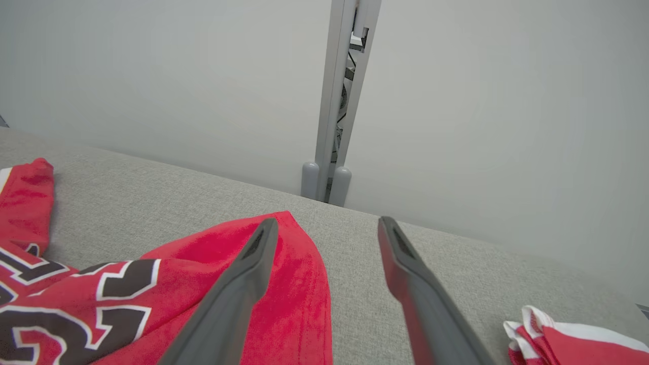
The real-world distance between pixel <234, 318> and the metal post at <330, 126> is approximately 18.9 inches.
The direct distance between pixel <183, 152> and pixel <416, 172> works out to 22.3 inches.
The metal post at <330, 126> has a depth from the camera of 20.0 inches.
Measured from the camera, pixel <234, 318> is 2.6 inches away.
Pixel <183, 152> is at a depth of 24.8 inches.
